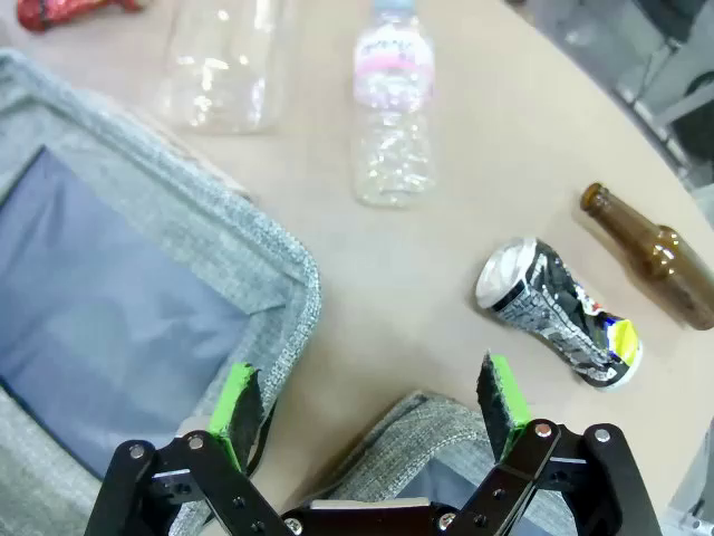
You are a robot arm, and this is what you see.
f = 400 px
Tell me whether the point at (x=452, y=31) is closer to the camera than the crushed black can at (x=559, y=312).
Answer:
no
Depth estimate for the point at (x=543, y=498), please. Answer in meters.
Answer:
0.26 m
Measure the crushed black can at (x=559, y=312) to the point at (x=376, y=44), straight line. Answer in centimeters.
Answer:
21 cm
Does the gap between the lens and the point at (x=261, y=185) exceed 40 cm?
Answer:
no
